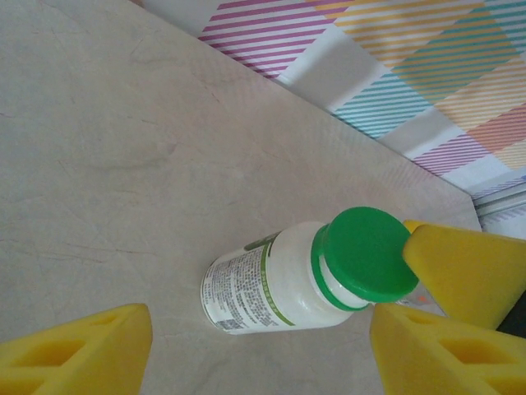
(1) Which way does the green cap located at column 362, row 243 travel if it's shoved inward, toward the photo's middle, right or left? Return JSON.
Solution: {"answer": "left"}
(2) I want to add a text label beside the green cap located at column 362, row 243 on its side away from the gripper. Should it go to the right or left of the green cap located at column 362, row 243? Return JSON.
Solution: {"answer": "right"}
